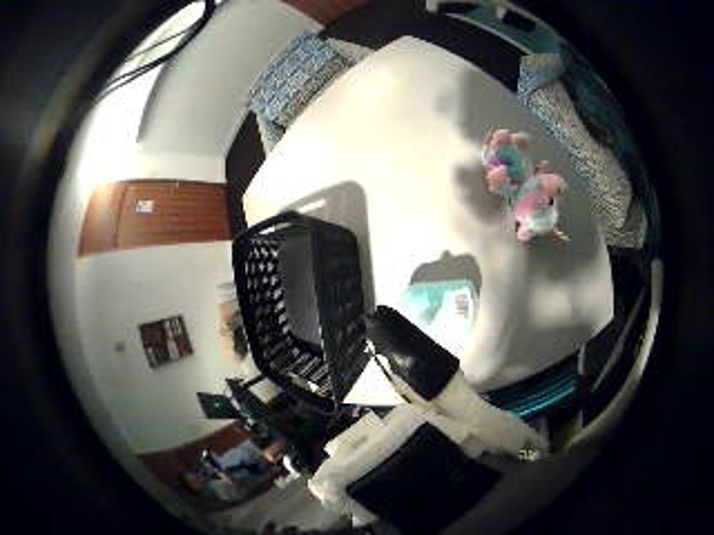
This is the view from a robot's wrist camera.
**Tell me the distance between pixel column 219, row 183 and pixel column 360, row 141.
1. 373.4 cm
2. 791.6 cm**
1

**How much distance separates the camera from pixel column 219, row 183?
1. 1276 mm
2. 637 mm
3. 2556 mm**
3

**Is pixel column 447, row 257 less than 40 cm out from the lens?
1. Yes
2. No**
1

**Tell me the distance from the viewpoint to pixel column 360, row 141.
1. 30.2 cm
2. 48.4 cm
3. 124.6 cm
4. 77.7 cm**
1

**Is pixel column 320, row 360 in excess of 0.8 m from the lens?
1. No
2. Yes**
1

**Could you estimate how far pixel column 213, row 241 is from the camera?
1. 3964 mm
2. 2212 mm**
2

